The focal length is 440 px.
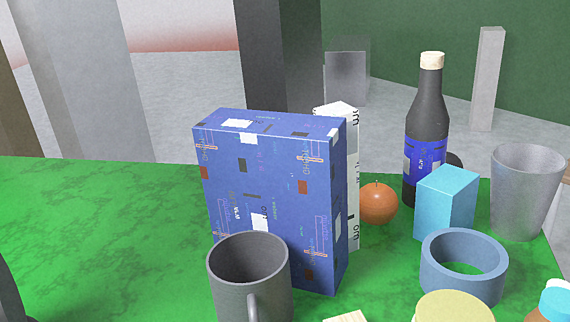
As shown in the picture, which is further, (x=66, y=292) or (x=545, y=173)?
(x=66, y=292)

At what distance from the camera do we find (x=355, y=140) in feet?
1.706

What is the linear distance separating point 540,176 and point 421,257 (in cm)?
17.3

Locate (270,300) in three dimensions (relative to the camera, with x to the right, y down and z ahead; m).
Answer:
(-0.015, 0.144, 0.454)

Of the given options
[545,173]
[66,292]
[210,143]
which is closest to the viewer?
[210,143]

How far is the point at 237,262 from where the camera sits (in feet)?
1.728

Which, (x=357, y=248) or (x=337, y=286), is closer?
(x=337, y=286)

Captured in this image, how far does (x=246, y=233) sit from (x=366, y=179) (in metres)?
0.315

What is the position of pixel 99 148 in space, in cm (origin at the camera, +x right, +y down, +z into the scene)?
(-95.8, -6.4, 227.2)

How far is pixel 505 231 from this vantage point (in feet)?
1.933

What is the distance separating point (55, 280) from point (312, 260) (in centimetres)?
35.4

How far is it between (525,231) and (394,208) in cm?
16.8

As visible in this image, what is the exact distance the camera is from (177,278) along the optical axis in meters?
0.578

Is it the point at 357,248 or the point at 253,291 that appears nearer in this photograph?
the point at 253,291

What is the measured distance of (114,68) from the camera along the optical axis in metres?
2.369

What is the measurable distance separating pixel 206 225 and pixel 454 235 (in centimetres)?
35.7

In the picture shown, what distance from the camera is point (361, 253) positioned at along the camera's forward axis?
0.592 m

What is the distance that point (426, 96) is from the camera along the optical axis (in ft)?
1.965

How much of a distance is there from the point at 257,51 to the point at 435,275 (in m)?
1.305

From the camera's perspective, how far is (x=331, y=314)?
504 mm

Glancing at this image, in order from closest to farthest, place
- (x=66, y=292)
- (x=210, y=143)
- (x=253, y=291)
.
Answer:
1. (x=253, y=291)
2. (x=210, y=143)
3. (x=66, y=292)

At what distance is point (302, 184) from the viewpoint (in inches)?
18.31

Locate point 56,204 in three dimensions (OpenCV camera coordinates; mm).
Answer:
(-399, 77, 768)
